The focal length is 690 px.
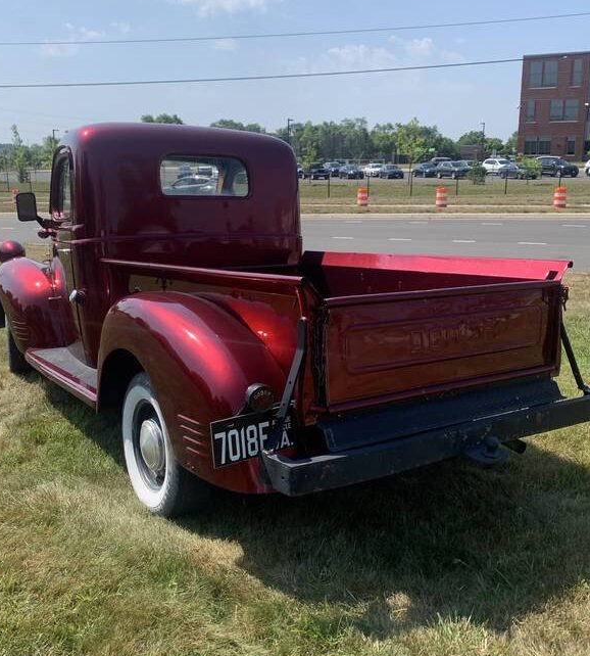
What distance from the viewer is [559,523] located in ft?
10.7

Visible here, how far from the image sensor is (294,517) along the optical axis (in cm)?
336

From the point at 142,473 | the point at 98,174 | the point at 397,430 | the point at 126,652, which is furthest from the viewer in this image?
the point at 98,174

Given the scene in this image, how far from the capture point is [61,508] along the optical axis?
3.41m

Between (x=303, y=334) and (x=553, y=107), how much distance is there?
264 feet

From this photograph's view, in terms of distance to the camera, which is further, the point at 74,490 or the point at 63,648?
the point at 74,490

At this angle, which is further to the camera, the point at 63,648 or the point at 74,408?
the point at 74,408

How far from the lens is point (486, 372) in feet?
10.5

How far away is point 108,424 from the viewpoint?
180 inches

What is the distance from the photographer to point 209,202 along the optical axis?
455 cm

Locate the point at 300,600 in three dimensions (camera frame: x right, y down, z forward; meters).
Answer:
(0.02, 1.06, 2.70)

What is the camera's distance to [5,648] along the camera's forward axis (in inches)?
94.9

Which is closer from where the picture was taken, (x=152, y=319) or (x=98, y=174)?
(x=152, y=319)

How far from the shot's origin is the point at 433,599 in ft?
8.82

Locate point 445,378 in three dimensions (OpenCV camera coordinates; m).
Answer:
(0.66, 0.22, 3.04)

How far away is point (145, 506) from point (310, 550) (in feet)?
2.93

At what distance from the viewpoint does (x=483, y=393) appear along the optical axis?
10.5 feet

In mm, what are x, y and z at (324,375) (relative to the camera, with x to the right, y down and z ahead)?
(112, 183, 2668)

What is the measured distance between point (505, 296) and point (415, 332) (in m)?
0.56

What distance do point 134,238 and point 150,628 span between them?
2.46 m

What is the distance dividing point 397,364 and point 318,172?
55.4 meters

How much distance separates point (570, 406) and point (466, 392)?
54cm

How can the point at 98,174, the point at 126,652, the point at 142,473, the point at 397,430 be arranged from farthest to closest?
1. the point at 98,174
2. the point at 142,473
3. the point at 397,430
4. the point at 126,652
